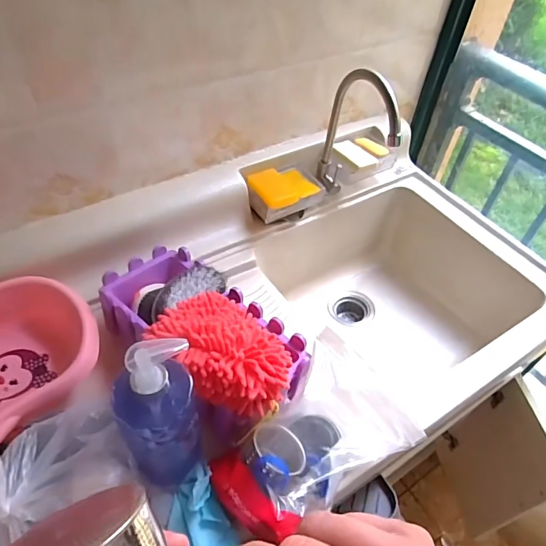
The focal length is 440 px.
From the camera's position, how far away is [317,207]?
958 mm

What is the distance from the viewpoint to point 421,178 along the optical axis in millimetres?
1095

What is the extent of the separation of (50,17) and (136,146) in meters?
0.230

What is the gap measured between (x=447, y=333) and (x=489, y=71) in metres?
0.645

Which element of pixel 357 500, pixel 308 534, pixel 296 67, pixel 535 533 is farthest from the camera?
pixel 535 533

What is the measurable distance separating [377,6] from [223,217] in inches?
20.27

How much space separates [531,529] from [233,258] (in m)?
1.201

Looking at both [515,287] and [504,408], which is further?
[504,408]

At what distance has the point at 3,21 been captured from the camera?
544 mm

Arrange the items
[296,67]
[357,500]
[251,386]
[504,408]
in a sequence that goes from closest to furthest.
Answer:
[251,386] → [357,500] → [296,67] → [504,408]

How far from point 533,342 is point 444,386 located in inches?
8.97

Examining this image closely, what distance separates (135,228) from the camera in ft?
2.735

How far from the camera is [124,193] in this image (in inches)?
31.75

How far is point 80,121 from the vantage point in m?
0.686

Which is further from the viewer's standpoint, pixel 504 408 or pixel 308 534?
pixel 504 408

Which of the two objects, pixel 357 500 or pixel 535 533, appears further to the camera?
pixel 535 533

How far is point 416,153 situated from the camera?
49.53 inches

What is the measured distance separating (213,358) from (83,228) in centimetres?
44.1

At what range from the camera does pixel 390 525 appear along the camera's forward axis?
201 millimetres

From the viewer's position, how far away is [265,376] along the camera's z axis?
0.520 m

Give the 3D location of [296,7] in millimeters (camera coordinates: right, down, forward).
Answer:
(43, -477, 789)

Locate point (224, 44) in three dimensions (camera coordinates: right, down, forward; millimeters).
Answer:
(-81, -385, 741)

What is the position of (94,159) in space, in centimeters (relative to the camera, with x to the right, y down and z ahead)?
(-30.0, -19.0, 73.7)
